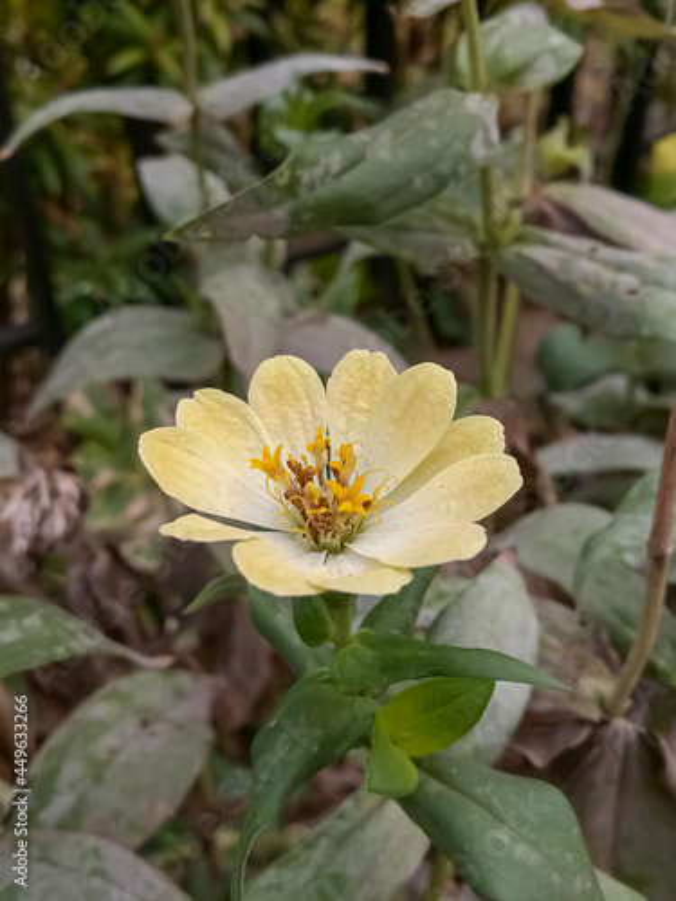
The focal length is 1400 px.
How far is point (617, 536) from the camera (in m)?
0.224
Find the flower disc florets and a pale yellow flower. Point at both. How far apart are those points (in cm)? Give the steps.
Flower disc florets: pixel (321, 492), depth ~ 18.9 cm
Pale yellow flower: pixel (334, 473), depth ~ 18.7 cm
Difference in the image plane ~ 0.3 cm
Depth difference = 18.9 - 18.7 = 0.2 cm
Straight-line distance = sqrt(difference in the image plane**2 + depth difference**2) = sqrt(0.3**2 + 0.2**2) = 0.4 cm
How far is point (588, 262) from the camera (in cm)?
25.3
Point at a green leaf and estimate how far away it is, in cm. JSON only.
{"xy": [363, 172], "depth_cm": 22.9}
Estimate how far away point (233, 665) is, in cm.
28.7
